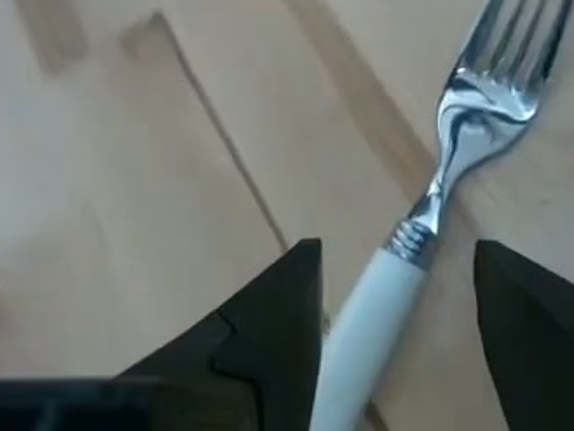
Operator: Is the right half of the image free of the metal-headed fork at pixel (489, 103)?
Robot: no
Operator: If the picture were gradually cropped from its left side, which of the white handle at pixel (365, 332) or the metal-headed fork at pixel (489, 103) would survive longer?
Robot: the metal-headed fork
